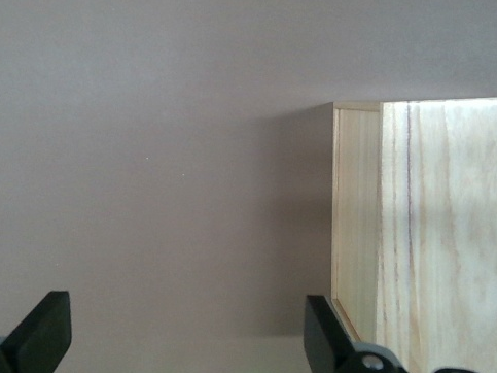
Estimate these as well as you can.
the smooth light-wood box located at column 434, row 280 forward offset from fingertips along the gripper's axis = 293 mm.
lateral gap from the fingertips to the smooth light-wood box = 270 mm to the right.
